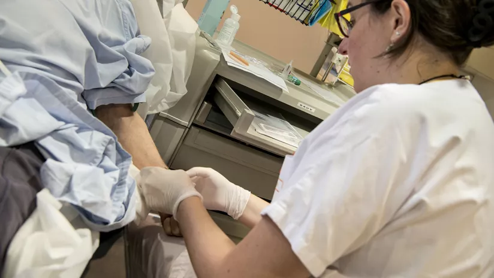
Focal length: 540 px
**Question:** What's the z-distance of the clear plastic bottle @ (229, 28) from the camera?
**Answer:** The clear plastic bottle @ (229, 28) appears at a camera distance of 184 cm.

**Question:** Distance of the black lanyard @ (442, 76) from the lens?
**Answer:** The camera is separated from the black lanyard @ (442, 76) by 103 cm.

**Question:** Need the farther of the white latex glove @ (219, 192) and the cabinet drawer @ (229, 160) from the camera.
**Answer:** Of the white latex glove @ (219, 192) and the cabinet drawer @ (229, 160), the one sitting further away is the cabinet drawer.

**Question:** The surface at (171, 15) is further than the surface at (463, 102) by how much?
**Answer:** The additional distance from the camera to the surface at (171, 15), beyond the surface at (463, 102), is 58 cm.

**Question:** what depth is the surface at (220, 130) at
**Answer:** From the viewpoint of this photo, the surface at (220, 130) is 165 cm away.

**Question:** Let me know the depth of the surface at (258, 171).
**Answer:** In this image, the depth of the surface at (258, 171) is roughly 175 cm.

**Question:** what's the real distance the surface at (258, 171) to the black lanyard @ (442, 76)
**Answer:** Straight-line distance, the surface at (258, 171) to the black lanyard @ (442, 76): 82 cm.

